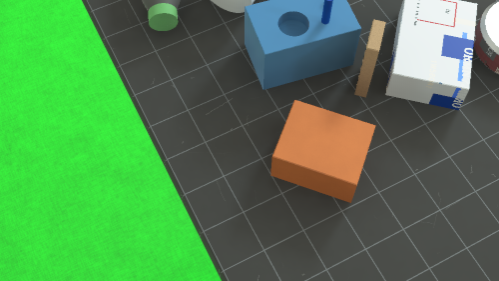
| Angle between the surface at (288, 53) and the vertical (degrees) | 1 |
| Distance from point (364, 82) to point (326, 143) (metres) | 0.086 |
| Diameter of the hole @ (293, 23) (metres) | 0.030 |
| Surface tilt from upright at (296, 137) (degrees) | 90 |
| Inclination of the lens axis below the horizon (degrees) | 62 |
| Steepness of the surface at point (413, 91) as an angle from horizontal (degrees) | 90 |
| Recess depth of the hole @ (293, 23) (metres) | 0.014 |
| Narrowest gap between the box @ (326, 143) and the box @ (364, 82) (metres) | 0.050 |
